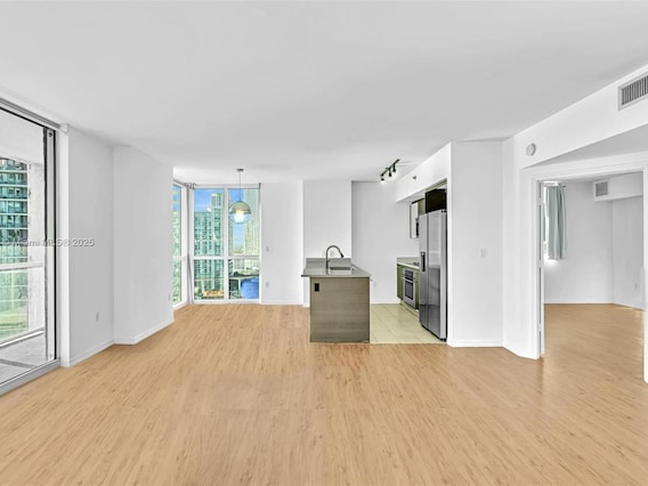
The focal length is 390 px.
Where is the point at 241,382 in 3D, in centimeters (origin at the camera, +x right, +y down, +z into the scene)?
(-81, 136, 380)

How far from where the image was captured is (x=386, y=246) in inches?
332

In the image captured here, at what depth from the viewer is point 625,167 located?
12.9 ft

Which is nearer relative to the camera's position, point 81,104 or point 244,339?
point 81,104

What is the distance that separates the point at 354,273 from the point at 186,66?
373cm

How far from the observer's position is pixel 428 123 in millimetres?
4223

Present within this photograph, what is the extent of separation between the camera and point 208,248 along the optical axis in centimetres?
864

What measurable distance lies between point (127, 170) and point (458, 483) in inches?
201

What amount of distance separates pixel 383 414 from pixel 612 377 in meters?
2.58

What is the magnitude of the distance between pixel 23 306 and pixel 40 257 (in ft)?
1.73

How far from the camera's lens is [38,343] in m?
4.11

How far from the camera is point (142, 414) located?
10.1 feet

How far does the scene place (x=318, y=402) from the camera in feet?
11.0

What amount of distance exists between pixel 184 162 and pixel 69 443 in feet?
14.8

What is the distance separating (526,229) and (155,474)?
14.4 ft

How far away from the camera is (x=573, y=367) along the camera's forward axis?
14.2 ft

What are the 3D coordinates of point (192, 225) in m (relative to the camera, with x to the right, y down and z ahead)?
(-2.92, -0.39, 8.61)

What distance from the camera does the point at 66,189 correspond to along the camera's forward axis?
426 centimetres

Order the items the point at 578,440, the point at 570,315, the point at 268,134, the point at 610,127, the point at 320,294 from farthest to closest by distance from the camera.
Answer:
the point at 570,315, the point at 320,294, the point at 268,134, the point at 610,127, the point at 578,440

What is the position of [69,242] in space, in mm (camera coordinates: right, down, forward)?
(-2835, -5, 4292)

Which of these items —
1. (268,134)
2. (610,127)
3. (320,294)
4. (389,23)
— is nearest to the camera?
(389,23)

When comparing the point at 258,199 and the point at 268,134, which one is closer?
the point at 268,134

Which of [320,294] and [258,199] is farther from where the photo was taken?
[258,199]
